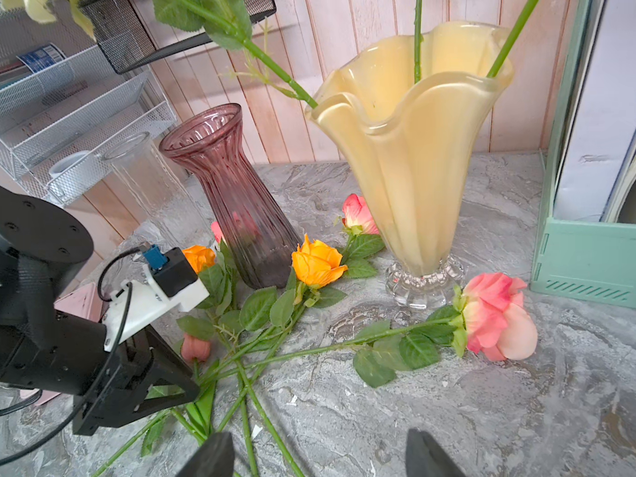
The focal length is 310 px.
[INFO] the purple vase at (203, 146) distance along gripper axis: 27 cm
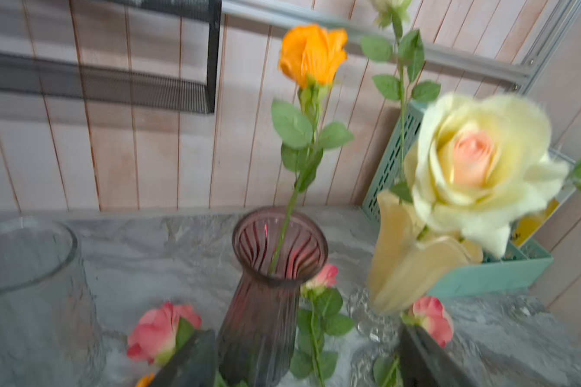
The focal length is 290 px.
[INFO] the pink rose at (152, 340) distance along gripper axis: 17 cm
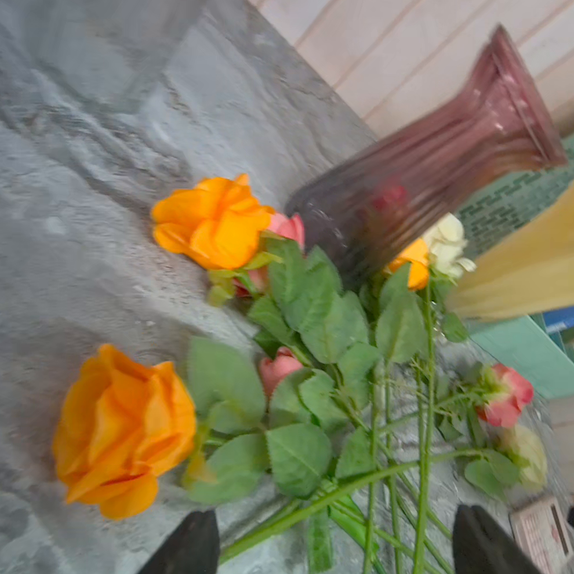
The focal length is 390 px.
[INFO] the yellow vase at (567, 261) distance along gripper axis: 29 cm
